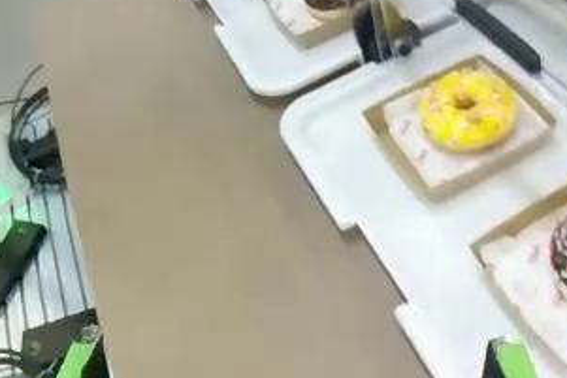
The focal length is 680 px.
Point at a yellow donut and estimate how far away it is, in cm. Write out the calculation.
Position in the image: (471, 106)
Opposite edges: (421, 110), (517, 110)
Size in pixels = 517 - 421 = 96 px
Real size: about 9.3 cm
Depth = focal length * real size / size in pixels = 680 * 9.3 / 96 = 65.9 cm
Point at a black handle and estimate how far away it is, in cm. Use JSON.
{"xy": [492, 29], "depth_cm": 43.6}
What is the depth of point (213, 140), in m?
0.755
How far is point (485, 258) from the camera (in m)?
0.530
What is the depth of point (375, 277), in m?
0.572
